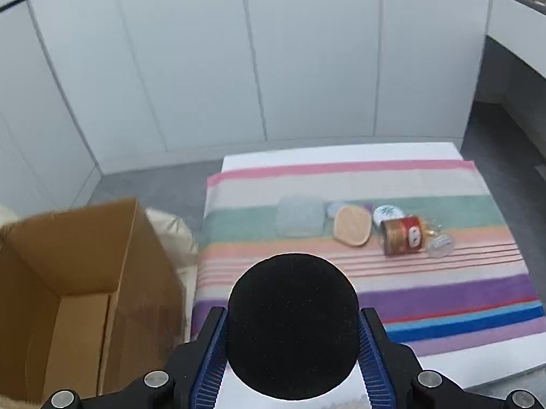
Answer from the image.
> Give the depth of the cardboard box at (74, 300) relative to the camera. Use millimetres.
The cardboard box at (74, 300) sits about 538 mm away.
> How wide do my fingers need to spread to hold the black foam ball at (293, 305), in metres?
Probably around 0.046 m.
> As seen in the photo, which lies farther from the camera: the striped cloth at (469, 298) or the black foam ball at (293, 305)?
The striped cloth is the farther one.
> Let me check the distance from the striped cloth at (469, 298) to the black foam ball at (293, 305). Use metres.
Best guess: 0.447 m.
